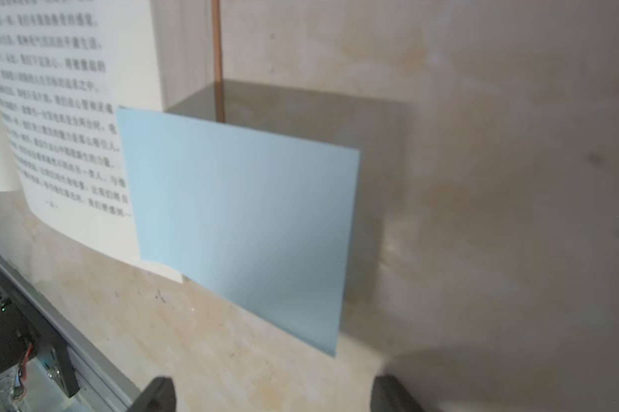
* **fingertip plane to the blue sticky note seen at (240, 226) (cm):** 0.9
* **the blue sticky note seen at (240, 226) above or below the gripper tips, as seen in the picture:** above
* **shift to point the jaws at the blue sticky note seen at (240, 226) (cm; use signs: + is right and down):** (-1.3, -4.1)
